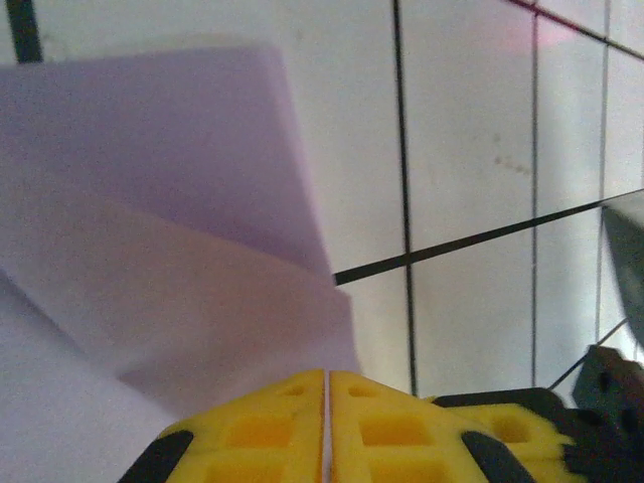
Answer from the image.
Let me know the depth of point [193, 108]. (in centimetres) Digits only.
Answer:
8.8
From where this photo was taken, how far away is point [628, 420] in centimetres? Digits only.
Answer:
10.9
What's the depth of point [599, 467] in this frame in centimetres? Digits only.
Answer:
9.6
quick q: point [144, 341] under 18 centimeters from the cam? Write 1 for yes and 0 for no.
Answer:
1
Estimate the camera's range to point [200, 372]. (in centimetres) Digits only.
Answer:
9.4
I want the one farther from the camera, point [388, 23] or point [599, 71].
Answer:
point [599, 71]
